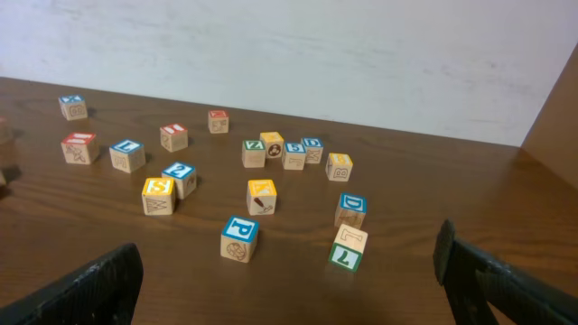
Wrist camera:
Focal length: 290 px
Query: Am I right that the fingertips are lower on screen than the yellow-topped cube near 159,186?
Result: yes
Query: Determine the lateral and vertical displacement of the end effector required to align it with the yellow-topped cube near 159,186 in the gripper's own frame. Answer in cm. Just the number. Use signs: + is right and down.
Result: -14.2, 8.8
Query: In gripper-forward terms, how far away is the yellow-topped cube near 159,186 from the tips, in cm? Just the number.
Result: 21.0
